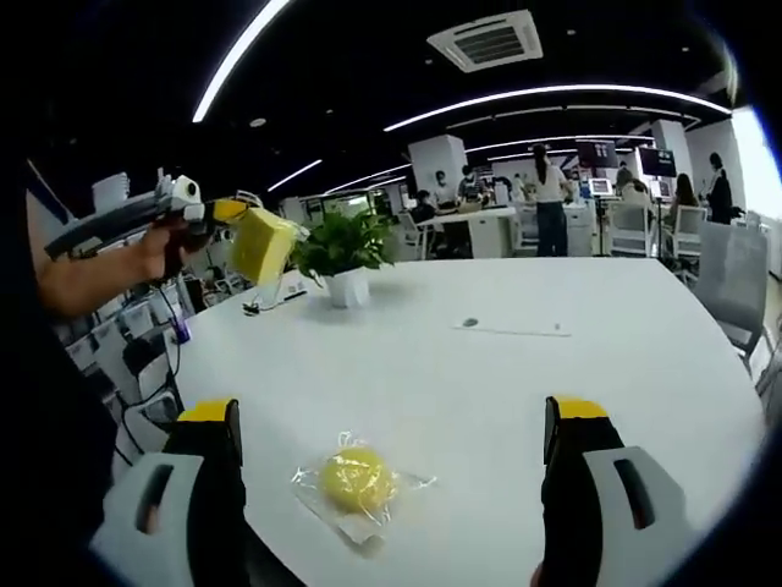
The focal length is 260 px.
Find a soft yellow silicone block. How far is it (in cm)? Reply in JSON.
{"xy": [264, 241], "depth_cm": 29.4}
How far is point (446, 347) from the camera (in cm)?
52.4
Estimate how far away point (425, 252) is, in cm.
410.3
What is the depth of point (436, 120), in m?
4.330
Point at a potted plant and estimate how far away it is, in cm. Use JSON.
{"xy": [343, 247], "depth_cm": 80.5}
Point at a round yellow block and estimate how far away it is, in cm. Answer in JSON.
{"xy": [357, 482], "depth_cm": 22.2}
